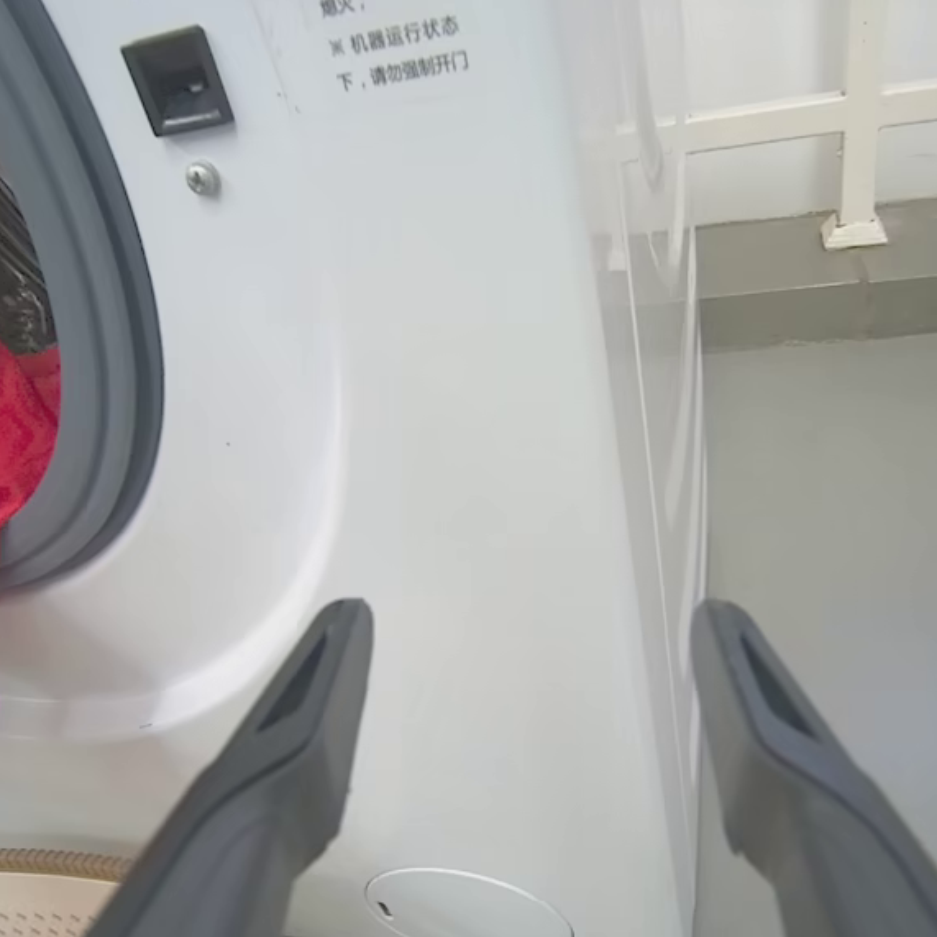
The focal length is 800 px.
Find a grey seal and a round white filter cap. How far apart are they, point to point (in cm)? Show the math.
Grey seal: at (89, 315), depth ≈ 22.8 cm
Round white filter cap: at (470, 913), depth ≈ 38.2 cm
Gap across the image ≈ 27.2 cm
Depth gap = 38.2 − 22.8 = 15.4 cm
Distance = √(gap across the image² + depth gap²) = √(27.2² + 15.4²) = 31.3 cm
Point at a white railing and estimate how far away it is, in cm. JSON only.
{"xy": [860, 86], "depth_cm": 77.9}
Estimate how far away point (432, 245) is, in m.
0.175
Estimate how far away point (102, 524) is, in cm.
28.5
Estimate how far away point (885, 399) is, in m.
0.769
